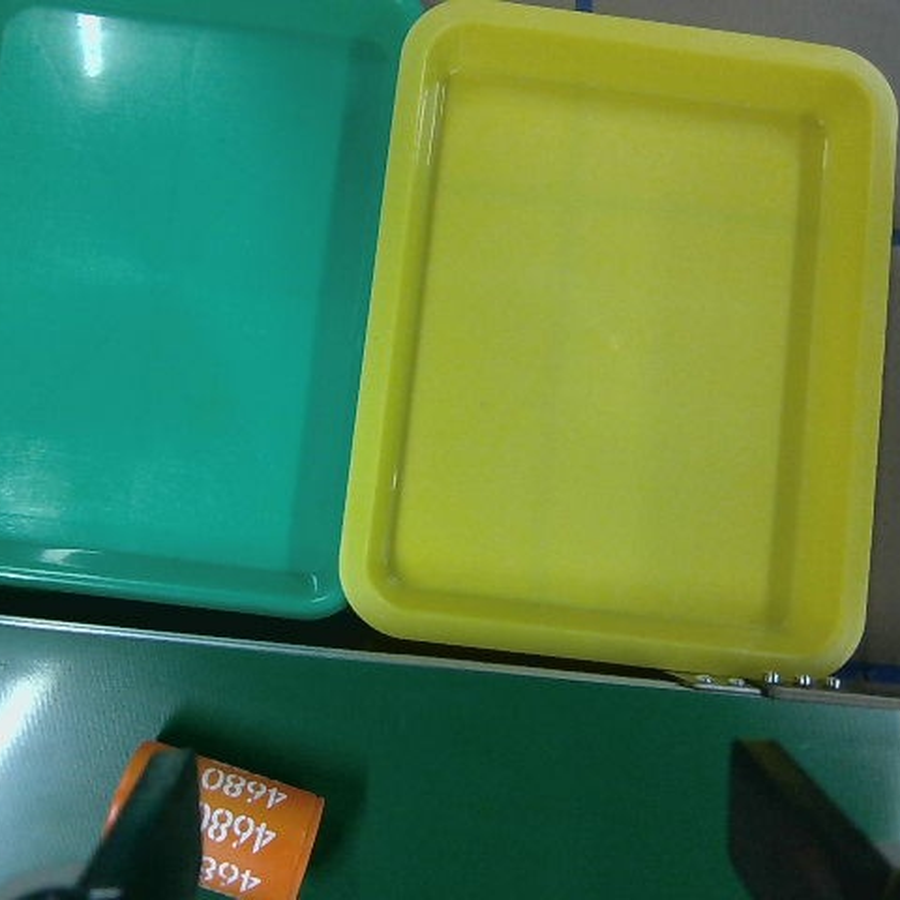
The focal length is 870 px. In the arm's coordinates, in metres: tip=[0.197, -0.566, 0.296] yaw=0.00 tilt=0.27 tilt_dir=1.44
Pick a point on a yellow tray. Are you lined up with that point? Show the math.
Yellow tray: pixel (617, 445)
Where the gripper would land: (407, 661)
Gap right in the image ≈ 0.115 m
Gap up in the image ≈ 0.105 m
Image right, in the arm's axes = (cos(yaw), sin(yaw)) = (cos(0.00), sin(0.00)) = (1.000, 0.000)
Image up, in the arm's axes = (-sin(yaw), cos(yaw)) = (0.000, 1.000)
Move = gap right · image right + gap up · image up = 0.115 · (1.000, 0.000) + 0.105 · (0.000, 1.000) = (0.115, 0.105) m
New position = tip + move = (0.197, -0.566) + (0.115, 0.105) = (0.312, -0.461) m
Distance to move = √(0.115² + 0.105²) = 0.156 m
Lined up (within 0.02 m)? 0.156 ≥ 0.02, so no
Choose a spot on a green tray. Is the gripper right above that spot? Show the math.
Green tray: pixel (117, 404)
Where the gripper would land: (407, 661)
Gap right in the image ≈ -0.147 m
Gap up in the image ≈ 0.130 m
Image right, in the arm's axes = (cos(yaw), sin(yaw)) = (cos(0.00), sin(0.00)) = (1.000, 0.000)
Image up, in the arm's axes = (-sin(yaw), cos(yaw)) = (0.000, 1.000)
Move = gap right · image right + gap up · image up = -0.147 · (1.000, 0.000) + 0.130 · (0.000, 1.000) = (-0.147, 0.130) m
New position = tip + move = (0.197, -0.566) + (-0.147, 0.130) = (0.050, -0.436) m
Distance to move = √((-0.147)² + 0.130²) = 0.196 m
Lined up (within 0.02 m)? 0.196 ≥ 0.02, so no
